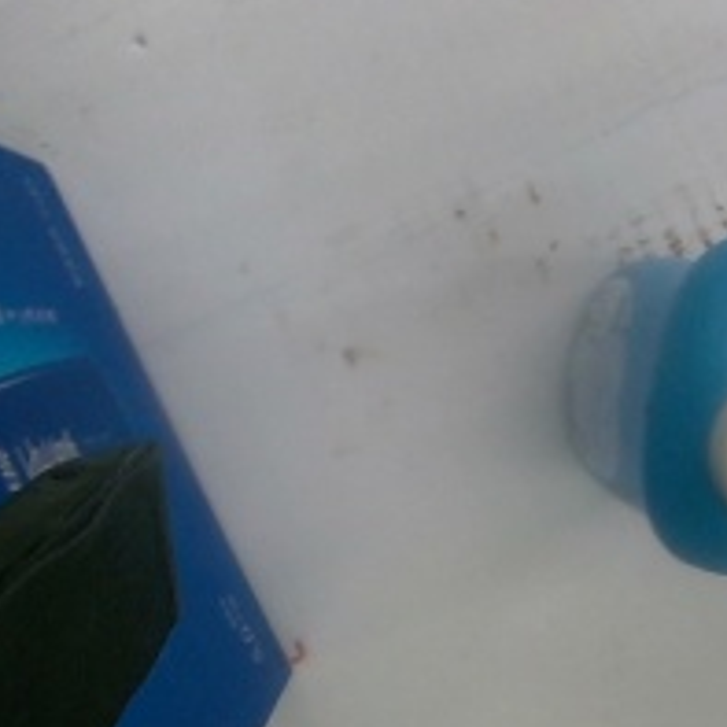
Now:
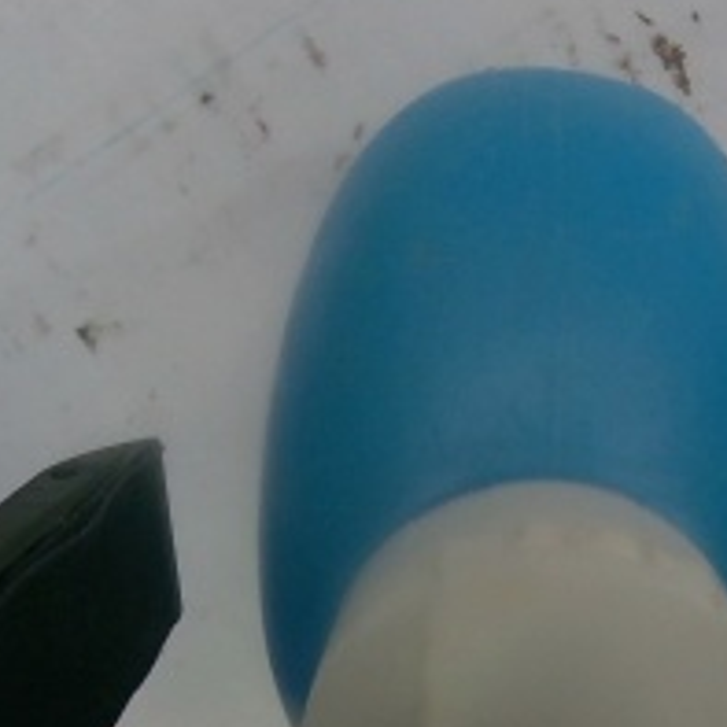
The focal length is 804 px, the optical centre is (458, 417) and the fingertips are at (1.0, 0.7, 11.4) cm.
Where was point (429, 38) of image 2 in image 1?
[607, 195]
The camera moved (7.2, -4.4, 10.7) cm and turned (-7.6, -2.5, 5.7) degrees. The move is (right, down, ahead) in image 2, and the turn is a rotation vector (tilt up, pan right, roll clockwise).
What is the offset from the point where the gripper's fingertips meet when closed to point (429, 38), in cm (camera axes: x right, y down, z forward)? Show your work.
In image 1: (607, 195)
Lens distortion: small
Without the rotation = (607, 195) rotated by (7.6, 2.5, -5.7) degrees = (622, 56)
Shift in x = 622 − 429 = 193 px
Pixels from centre = 622 − 458 = 164 px
Depth = (focal length × move right − pixels from centre × move ahead) ÷ shift = (804 × 7.2 − 164 × 10.7) ÷ 193 = (5788.8 − 1754.8) ÷ 193 = 4034 ÷ 193 = 20.9 cm
Right of the camera = (x − centre x) × depth ÷ focal length = (429 − 458) × 20.9 ÷ 804 = -0.8 cm
Down from the camera = (y − centre y) × depth ÷ focal length = (38 − 417) × 20.9 ÷ 804 = -9.9 cm
Offset = (right, down, depth) − fingertips = (-0.8, -9.9, 20.9) − (1.0, 0.7, 11.4) = (-1.8, -10.6, 9.5) cm
Between the fingers? no
